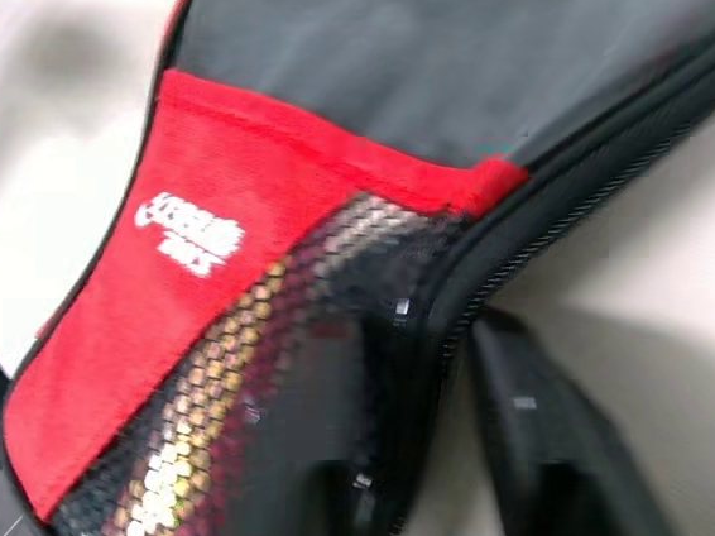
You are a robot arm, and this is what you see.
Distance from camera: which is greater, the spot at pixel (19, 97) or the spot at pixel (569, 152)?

The spot at pixel (19, 97).

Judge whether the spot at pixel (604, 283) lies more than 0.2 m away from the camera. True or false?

False.

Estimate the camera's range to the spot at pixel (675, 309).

Approximately 0.095 m.

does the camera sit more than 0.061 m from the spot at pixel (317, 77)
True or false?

True.

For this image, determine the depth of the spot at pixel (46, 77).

Approximately 0.258 m.

